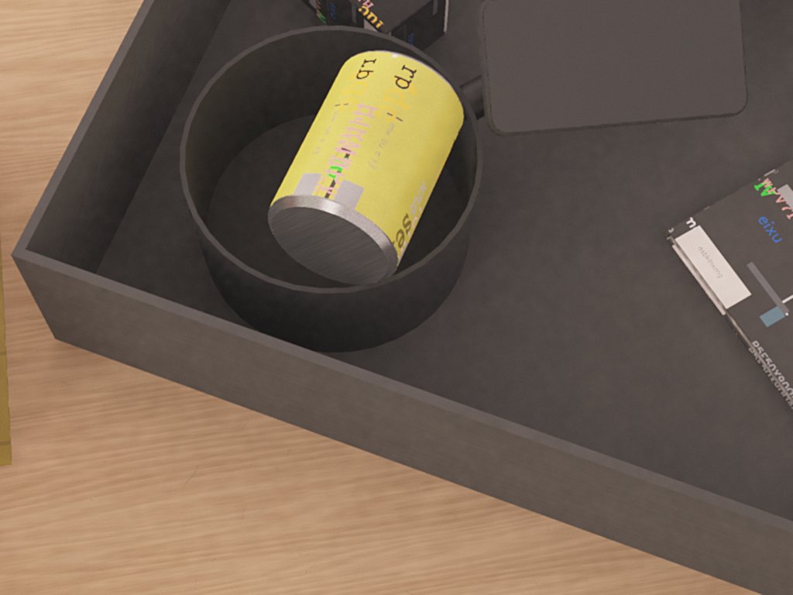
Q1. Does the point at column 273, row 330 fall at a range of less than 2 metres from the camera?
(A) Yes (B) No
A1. A

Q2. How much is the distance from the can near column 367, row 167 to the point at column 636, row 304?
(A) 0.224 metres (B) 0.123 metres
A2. A

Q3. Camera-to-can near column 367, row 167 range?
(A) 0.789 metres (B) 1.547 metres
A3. A

